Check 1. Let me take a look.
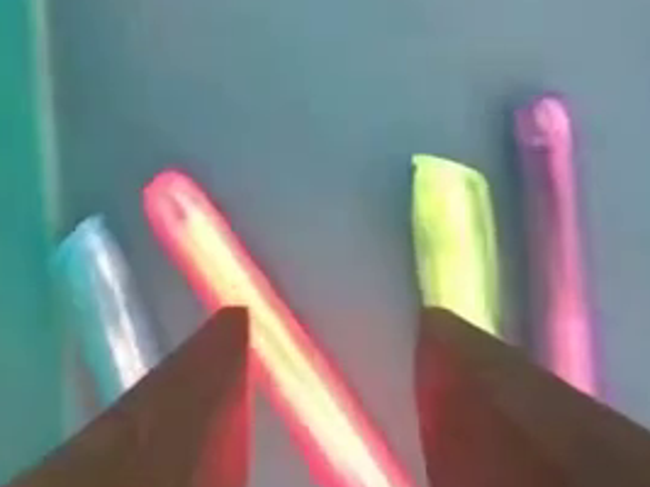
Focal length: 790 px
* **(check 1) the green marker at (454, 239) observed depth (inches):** 5.9
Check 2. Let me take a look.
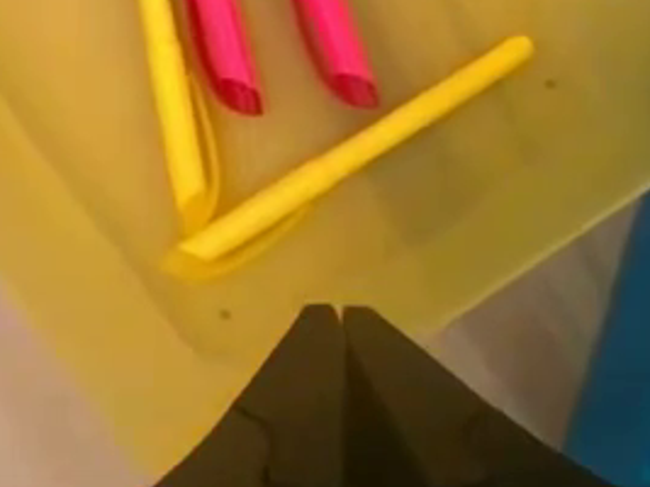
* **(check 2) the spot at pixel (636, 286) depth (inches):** 9.8
